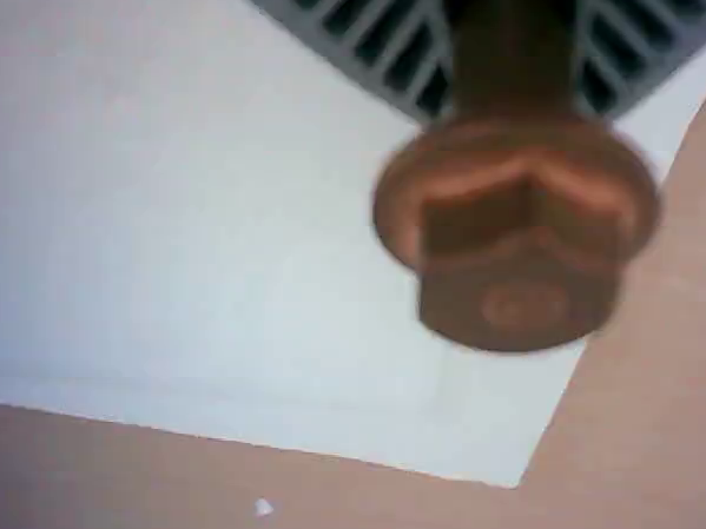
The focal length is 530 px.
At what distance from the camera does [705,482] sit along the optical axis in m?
0.280

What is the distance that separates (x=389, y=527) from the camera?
0.944ft

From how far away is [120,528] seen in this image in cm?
30.1

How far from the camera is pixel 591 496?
0.930ft

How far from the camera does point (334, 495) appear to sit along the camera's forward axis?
298 mm

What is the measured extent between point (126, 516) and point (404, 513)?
15.6 centimetres

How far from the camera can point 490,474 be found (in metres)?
0.289

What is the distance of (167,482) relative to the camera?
1.009 ft

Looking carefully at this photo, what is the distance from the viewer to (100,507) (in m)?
0.306

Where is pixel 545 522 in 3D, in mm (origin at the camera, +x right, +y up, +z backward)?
(99, -133, -280)

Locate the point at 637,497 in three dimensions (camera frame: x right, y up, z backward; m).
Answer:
(0.146, -0.120, -0.281)

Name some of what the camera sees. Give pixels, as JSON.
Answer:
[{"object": "white mat", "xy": [218, 277]}, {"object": "copper bolt", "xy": [518, 233]}]
